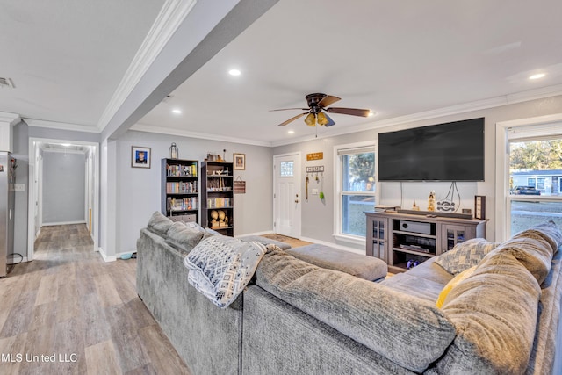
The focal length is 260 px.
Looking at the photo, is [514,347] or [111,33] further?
[111,33]

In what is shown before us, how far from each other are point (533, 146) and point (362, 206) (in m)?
2.46

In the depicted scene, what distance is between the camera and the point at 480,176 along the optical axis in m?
3.39

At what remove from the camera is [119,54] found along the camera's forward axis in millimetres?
2189

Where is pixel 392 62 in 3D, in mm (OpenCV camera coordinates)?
(983, -1104, 2314)

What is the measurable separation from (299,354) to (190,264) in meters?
0.78

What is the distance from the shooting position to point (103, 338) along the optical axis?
2174mm

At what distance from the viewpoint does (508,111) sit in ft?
10.5

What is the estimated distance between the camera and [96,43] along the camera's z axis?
2012 mm

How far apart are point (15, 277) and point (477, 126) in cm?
648

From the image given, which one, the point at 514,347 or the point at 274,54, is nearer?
the point at 514,347

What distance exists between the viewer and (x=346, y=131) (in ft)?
16.1

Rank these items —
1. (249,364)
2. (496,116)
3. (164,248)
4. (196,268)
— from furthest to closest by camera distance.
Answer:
(496,116) → (164,248) → (196,268) → (249,364)

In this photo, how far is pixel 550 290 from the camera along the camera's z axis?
1.13m

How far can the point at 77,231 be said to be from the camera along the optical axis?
6.81 metres

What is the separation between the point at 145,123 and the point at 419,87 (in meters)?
4.26

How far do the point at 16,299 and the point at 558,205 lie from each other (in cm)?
620

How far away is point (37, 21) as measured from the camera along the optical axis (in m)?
1.74

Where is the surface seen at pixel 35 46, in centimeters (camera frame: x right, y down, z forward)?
(-190, -110, 203)

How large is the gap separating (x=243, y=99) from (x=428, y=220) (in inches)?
112

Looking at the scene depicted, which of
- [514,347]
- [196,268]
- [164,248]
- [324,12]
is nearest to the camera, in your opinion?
[514,347]

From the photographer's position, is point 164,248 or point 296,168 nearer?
point 164,248

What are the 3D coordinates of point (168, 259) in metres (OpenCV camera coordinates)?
(-0.88, 0.56, 2.04)
